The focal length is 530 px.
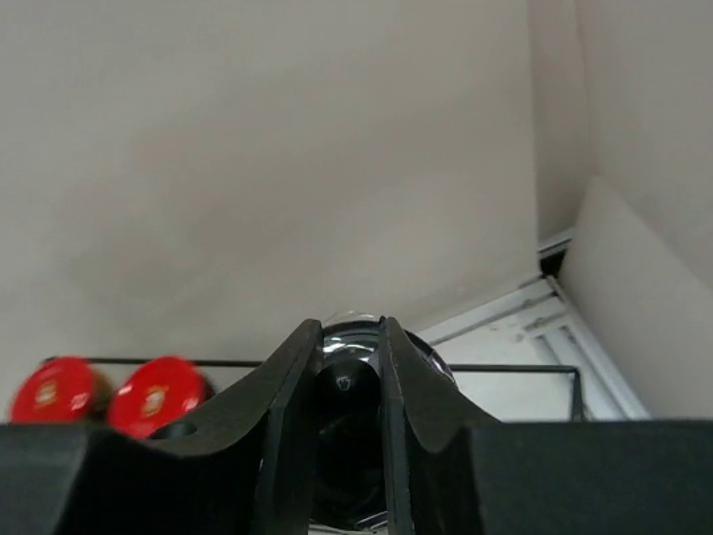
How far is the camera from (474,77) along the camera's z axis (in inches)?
17.06

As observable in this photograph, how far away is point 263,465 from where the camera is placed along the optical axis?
0.08 meters

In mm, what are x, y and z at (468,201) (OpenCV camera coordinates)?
(115, -68, 536)

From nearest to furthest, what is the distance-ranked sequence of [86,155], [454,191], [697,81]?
[697,81] < [86,155] < [454,191]

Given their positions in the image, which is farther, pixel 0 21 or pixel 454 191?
pixel 454 191

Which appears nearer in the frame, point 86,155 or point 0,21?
point 0,21

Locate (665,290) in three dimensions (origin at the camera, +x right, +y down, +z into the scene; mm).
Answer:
(281, 21, 466)

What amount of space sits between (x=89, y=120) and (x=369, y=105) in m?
0.21

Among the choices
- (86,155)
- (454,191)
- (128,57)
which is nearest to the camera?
(128,57)

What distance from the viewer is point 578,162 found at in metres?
0.53

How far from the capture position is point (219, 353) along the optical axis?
599 mm

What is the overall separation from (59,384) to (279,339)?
26.0 cm

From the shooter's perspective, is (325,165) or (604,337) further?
(604,337)

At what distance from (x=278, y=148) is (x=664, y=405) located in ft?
1.49

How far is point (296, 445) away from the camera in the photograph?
0.10 meters

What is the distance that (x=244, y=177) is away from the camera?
442 millimetres

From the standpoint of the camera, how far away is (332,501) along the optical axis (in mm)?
139

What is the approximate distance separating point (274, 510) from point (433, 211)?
468mm

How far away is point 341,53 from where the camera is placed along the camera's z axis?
38.8cm

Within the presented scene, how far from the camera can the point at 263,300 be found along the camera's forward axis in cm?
55.7

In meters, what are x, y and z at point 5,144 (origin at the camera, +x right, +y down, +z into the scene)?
(-0.246, -0.087, 0.369)

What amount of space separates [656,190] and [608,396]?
252mm

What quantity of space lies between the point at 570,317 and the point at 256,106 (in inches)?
17.57
